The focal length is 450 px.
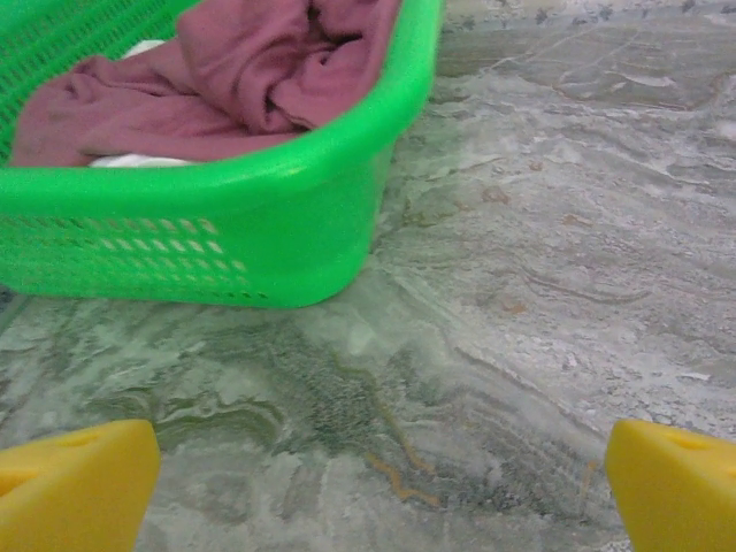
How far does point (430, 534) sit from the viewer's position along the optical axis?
0.137 meters

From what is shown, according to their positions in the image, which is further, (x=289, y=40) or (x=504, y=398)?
(x=289, y=40)

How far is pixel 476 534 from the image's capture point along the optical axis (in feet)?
0.445

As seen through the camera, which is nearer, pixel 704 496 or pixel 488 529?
pixel 704 496

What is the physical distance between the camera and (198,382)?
18.6 centimetres

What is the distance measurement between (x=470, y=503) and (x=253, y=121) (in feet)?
0.569

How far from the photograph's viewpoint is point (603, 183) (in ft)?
0.764

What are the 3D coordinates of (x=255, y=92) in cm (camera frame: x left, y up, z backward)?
(5.1, 8.0, -19.6)

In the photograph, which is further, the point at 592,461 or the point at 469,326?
the point at 469,326

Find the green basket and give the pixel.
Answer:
(230, 219)

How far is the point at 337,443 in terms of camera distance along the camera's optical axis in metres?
0.161

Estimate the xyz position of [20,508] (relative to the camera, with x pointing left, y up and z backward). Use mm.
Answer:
(48, -31, -60)

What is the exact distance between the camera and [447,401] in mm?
166

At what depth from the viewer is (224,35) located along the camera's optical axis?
0.207 metres

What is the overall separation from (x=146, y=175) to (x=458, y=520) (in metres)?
0.134

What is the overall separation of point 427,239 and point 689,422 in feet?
0.418

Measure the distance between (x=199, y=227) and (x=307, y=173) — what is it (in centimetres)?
4.7

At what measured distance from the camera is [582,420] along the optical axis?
15.4 cm
